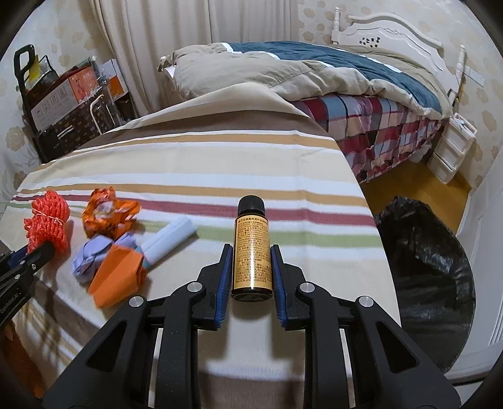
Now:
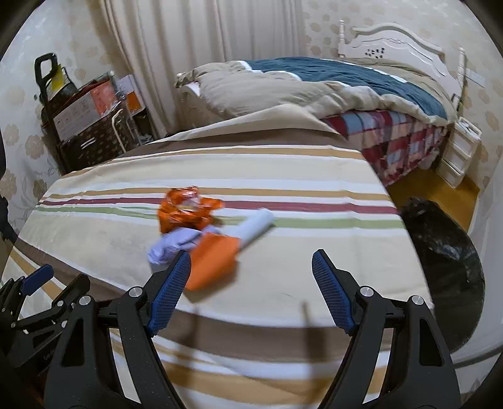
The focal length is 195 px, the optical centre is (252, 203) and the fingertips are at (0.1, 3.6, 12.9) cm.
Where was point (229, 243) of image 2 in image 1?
[134, 258]
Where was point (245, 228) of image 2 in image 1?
[161, 239]
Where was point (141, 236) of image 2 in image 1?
[76, 240]
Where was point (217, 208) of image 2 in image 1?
[135, 213]
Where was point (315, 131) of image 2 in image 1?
[279, 113]
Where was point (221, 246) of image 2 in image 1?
[125, 262]
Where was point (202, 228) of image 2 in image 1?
[118, 236]
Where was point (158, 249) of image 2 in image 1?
[80, 257]
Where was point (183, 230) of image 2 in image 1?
[98, 238]
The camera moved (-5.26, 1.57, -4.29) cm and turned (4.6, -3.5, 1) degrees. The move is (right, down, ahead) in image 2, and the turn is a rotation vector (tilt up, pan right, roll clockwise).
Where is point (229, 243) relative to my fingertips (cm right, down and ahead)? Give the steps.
In image 1: (134, 258)
Lens distortion: too large to triangulate
Estimated depth ≈ 15.1 cm
Right of the camera = (x - centre x) × depth / focal length = (229 - 252) × 15.1 / 195 = -1.8 cm
Down from the camera = (y - centre y) × depth / focal length = (243 - 203) × 15.1 / 195 = 3.1 cm
Offset = (right, down, depth) - fingertips = (-1.8, 3.1, 15.1) - (0.1, 3.6, 12.9) = (-1.9, -0.5, 2.2) cm
Between the fingers? no
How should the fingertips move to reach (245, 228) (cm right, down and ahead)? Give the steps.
In image 1: (161, 239)
Lens distortion: too large to triangulate
Estimated depth ≈ 17.3 cm
Right of the camera = (x - centre x) × depth / focal length = (245 - 252) × 17.3 / 195 = -0.6 cm
Down from the camera = (y - centre y) × depth / focal length = (228 - 203) × 17.3 / 195 = 2.2 cm
Offset = (right, down, depth) - fingertips = (-0.6, 2.2, 17.3) - (0.1, 3.6, 12.9) = (-0.7, -1.4, 4.4) cm
Between the fingers? no
